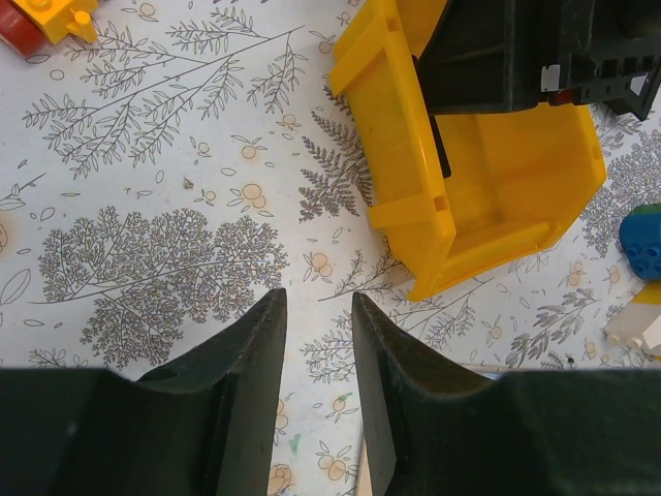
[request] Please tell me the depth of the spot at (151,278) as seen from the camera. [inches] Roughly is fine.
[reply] 9 in.
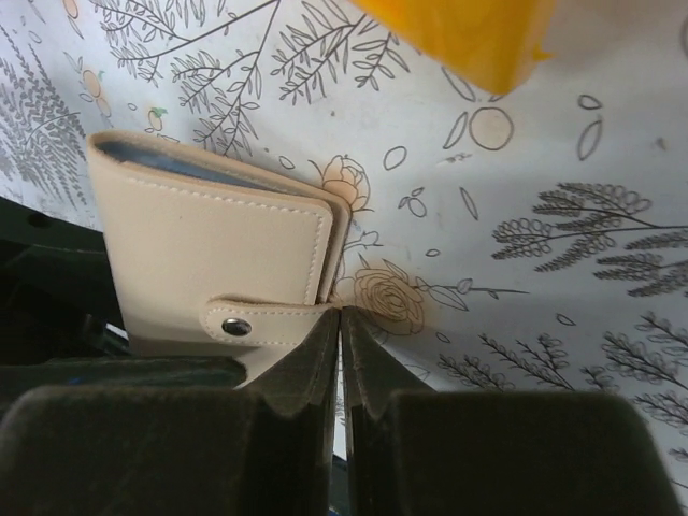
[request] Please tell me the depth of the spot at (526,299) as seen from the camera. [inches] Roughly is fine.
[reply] 4 in.
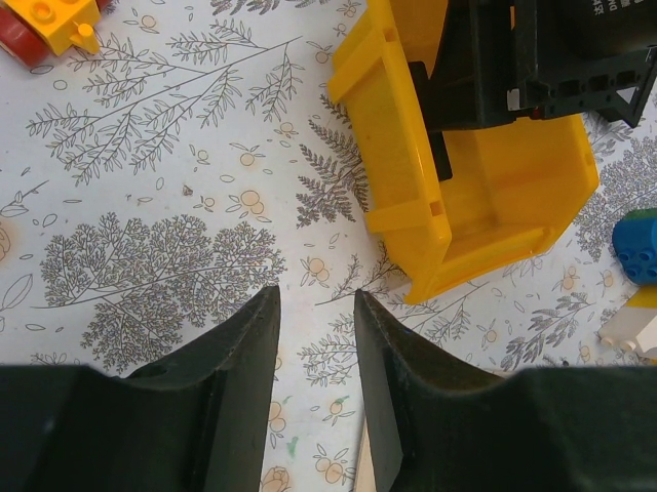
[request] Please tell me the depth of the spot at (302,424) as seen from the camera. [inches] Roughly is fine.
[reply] 10 in.
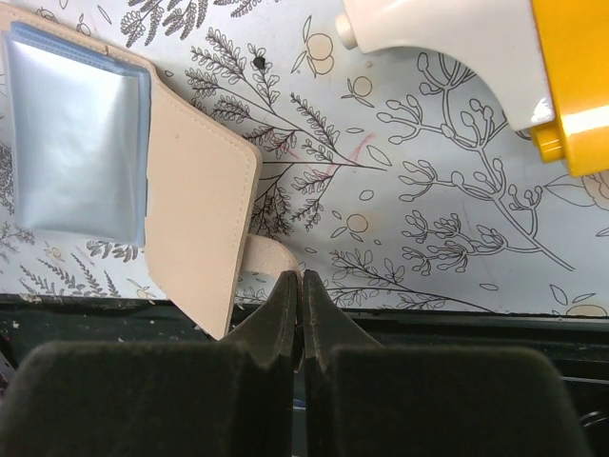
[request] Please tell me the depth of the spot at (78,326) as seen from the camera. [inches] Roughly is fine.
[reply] 12 in.
